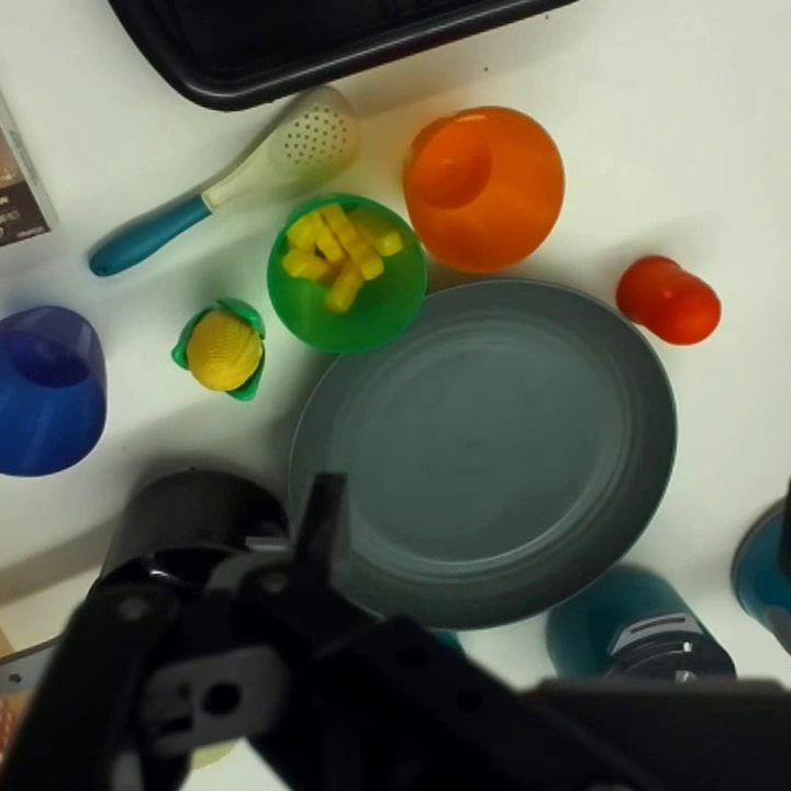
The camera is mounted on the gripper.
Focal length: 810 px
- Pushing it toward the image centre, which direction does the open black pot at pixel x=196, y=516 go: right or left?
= right
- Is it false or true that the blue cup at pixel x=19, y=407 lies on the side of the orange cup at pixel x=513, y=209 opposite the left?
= false
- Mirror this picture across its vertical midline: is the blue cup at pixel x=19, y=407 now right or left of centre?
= right
